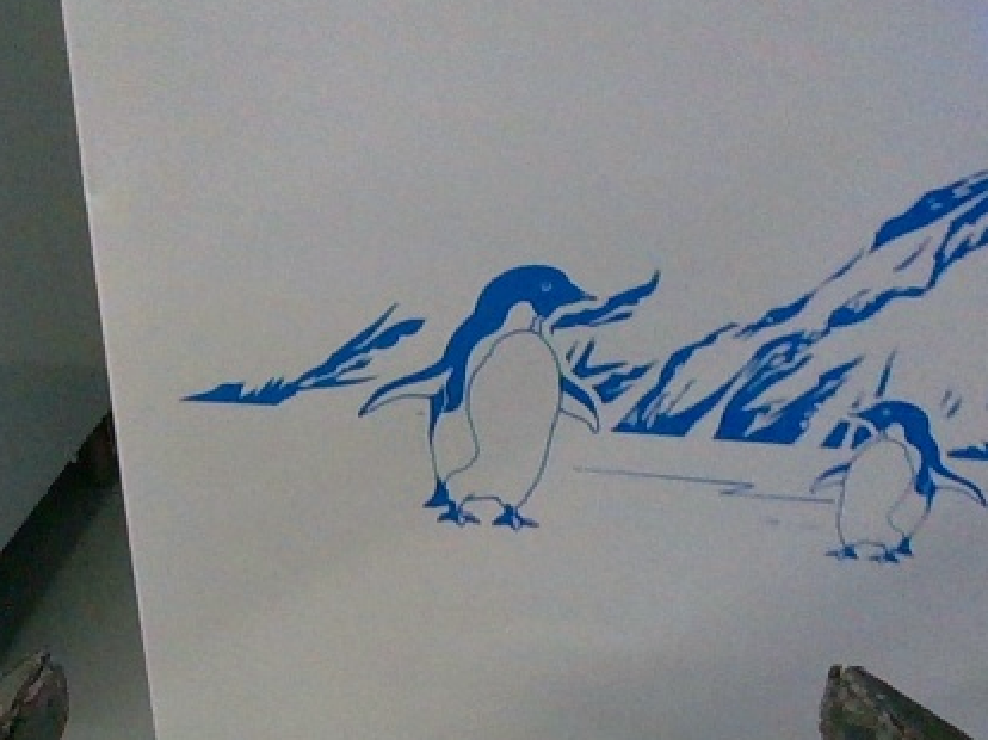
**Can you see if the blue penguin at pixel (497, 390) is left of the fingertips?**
No

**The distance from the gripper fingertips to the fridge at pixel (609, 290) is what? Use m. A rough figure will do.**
About 0.27 meters

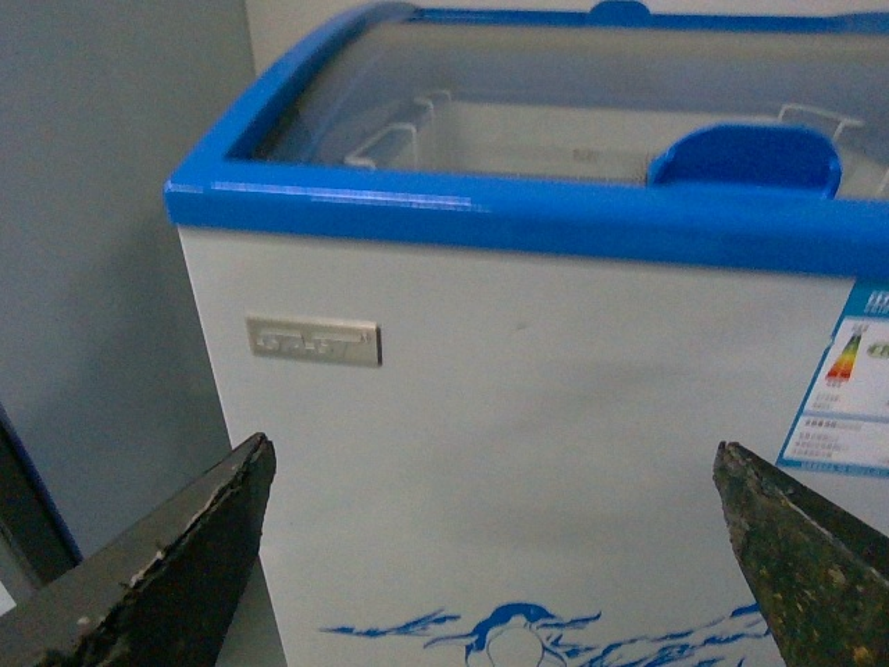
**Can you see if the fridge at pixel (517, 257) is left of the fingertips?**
No

